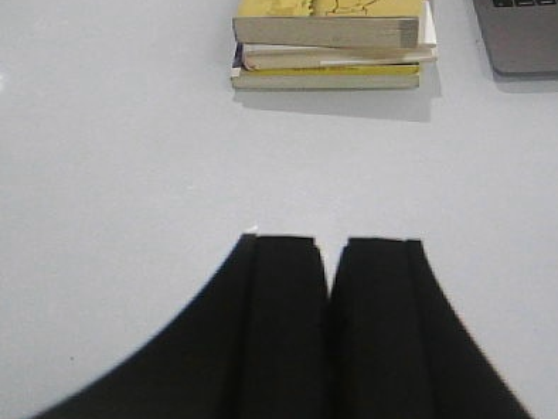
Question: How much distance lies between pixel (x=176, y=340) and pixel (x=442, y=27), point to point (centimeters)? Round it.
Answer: 57 cm

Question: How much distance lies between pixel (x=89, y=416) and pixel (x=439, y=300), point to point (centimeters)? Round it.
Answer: 5 cm

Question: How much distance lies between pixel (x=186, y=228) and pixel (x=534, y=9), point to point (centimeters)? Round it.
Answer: 36 cm

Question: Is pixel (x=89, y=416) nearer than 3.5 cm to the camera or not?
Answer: Nope

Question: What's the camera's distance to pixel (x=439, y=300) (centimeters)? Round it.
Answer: Depth: 10 cm.

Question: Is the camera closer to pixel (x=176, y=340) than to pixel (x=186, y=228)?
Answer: Yep

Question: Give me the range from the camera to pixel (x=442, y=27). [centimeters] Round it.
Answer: Roughly 60 cm from the viewpoint.

